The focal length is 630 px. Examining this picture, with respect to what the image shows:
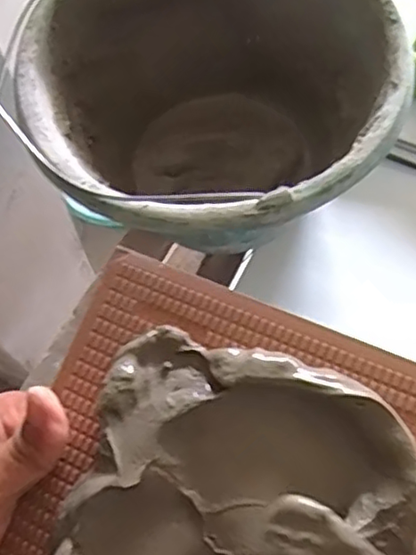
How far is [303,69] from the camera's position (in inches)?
21.27

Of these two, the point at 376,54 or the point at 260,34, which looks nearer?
the point at 376,54

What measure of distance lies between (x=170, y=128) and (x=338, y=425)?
15.79 inches

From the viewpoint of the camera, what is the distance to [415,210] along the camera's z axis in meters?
0.560

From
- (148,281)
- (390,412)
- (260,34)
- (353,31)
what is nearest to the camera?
(390,412)

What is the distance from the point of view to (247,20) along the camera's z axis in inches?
21.04

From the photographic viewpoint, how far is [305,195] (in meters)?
0.389

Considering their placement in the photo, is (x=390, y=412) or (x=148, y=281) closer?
(x=390, y=412)

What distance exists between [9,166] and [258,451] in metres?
0.404

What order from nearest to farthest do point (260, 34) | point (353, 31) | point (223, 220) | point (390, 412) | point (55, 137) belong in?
point (390, 412)
point (223, 220)
point (55, 137)
point (353, 31)
point (260, 34)

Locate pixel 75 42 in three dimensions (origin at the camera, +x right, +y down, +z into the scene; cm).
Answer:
(-10.7, -18.9, 50.1)

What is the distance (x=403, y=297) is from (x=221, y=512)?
1.159 feet

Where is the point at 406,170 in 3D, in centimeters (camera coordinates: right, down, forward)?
(17.9, -9.6, 55.9)

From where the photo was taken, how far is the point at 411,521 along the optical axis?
236mm

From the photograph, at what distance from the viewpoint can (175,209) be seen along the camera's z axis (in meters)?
0.391

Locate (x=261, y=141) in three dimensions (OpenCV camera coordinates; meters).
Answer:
(0.050, -0.128, 0.587)

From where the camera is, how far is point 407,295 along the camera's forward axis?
55.5 centimetres

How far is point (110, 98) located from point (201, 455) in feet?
1.202

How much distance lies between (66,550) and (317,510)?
0.107 m

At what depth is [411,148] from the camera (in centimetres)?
55.4

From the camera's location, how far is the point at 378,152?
15.67 inches

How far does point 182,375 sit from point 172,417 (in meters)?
0.019

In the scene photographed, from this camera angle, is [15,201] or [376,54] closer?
[376,54]
